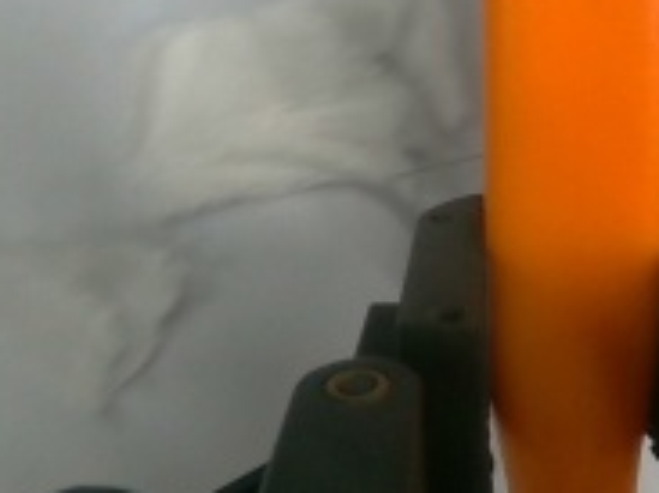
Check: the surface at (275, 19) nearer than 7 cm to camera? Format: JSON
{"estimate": false}
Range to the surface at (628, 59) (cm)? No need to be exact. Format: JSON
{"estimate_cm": 8}
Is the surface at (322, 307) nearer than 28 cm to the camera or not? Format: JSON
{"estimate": true}
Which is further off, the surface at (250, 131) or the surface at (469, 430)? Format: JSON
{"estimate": "surface at (250, 131)"}
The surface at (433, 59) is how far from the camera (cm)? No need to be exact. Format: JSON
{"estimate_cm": 16}
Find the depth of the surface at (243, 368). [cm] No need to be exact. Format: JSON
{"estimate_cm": 16}
